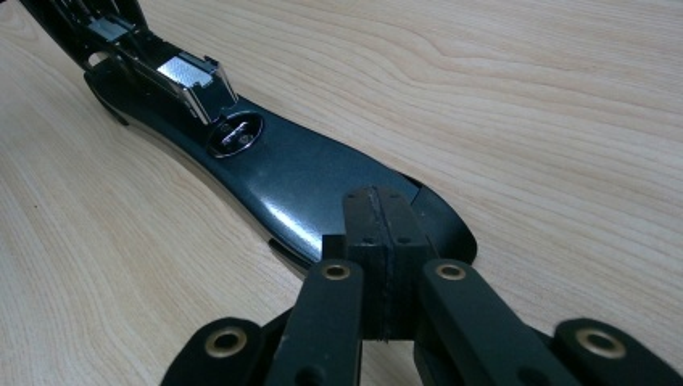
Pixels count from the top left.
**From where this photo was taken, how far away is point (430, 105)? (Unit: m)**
around 0.167 meters

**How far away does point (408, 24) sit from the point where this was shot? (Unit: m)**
around 0.210 meters

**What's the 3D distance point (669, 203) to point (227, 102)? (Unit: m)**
around 0.167 meters

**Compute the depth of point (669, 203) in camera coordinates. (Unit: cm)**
around 12.0 centimeters

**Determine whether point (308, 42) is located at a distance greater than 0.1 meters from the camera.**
yes

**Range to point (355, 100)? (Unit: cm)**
around 17.9 centimeters

